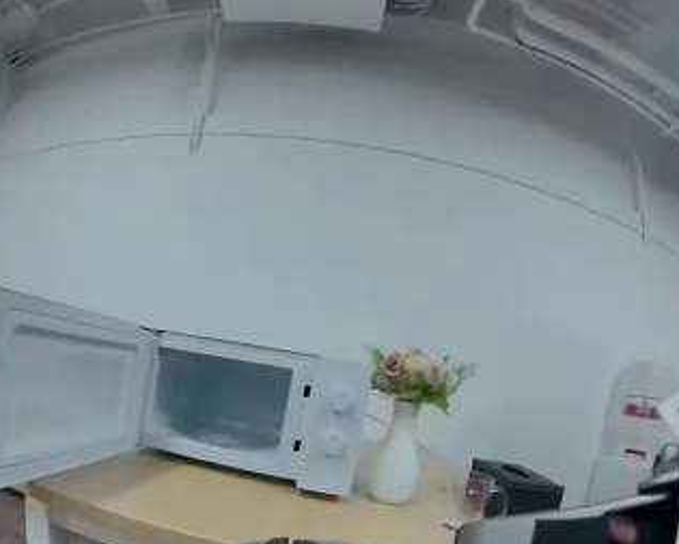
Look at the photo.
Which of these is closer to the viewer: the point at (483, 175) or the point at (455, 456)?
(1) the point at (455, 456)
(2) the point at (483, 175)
(1) the point at (455, 456)

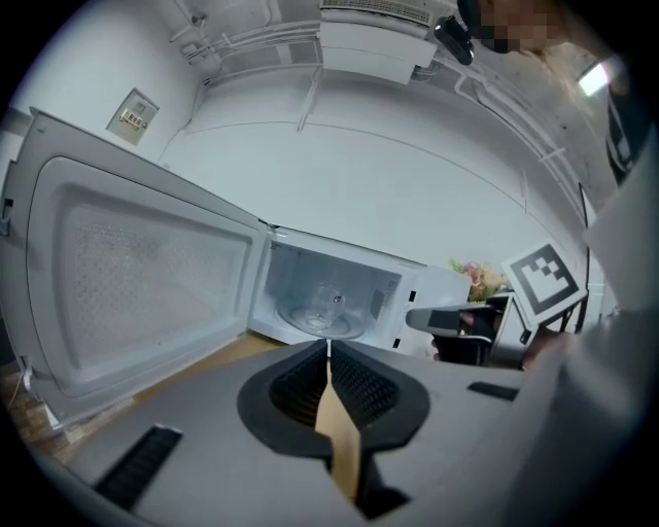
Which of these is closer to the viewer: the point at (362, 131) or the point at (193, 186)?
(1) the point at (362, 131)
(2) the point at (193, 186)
(2) the point at (193, 186)

